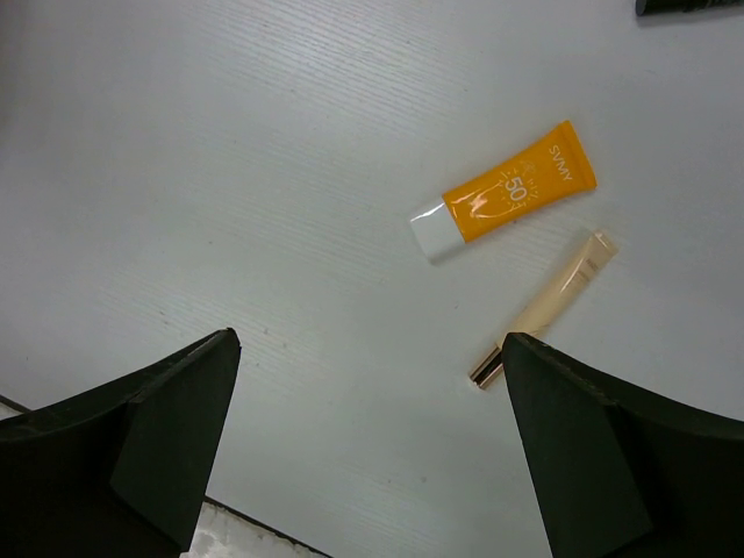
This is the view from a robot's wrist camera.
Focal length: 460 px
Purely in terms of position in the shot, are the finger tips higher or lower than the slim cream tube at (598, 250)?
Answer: lower
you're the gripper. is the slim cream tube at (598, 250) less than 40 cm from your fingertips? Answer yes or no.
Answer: yes
